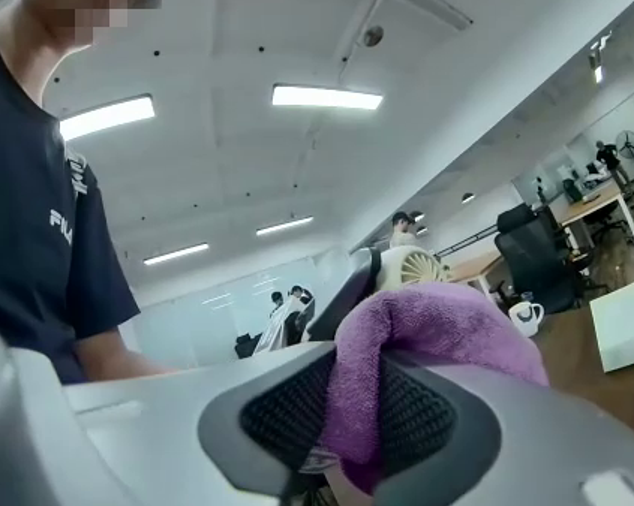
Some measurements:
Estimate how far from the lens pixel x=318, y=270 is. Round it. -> 616 cm
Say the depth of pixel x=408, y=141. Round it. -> 319 cm
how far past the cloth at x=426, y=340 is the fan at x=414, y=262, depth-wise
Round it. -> 7 cm
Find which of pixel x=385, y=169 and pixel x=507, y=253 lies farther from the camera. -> Pixel x=385, y=169
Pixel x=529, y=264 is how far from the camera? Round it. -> 133 cm
